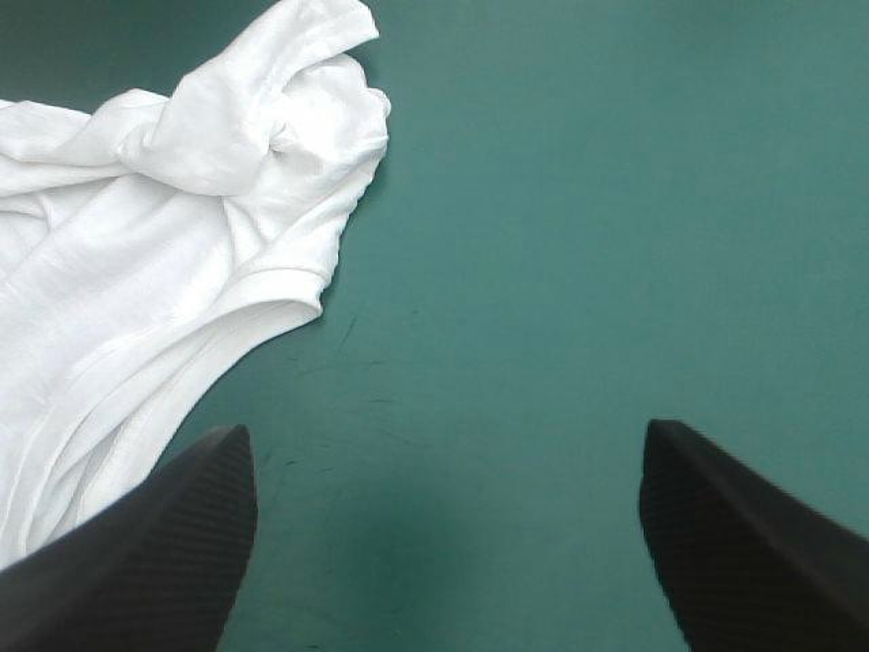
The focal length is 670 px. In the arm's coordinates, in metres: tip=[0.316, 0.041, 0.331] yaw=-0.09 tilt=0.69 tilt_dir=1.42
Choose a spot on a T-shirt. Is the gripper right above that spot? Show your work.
T-shirt: at (163, 231)
Spot straight below the gripper: (404, 506)
Error right in the image ≈ -0.144 m
Error up in the image ≈ 0.147 m
Image right, in the arm's axes = (cos(yaw), sin(yaw)) = (cos(-0.09), sin(-0.09)) = (0.996, -0.090)
Image up, in the arm's axes = (-sin(yaw), cos(yaw)) = (0.090, 0.996)
Move = error right · image right + error up · image up = -0.144 · (0.996, -0.090) + 0.147 · (0.090, 0.996) = (-0.130, 0.159) m
Target = tip + move = (0.316, 0.041) + (-0.130, 0.159) = (0.186, 0.200) m
Distance to move = √((-0.130)² + 0.159²) = 0.205 m
Lined up (within 0.02 m)? 0.205 ≥ 0.02, so no
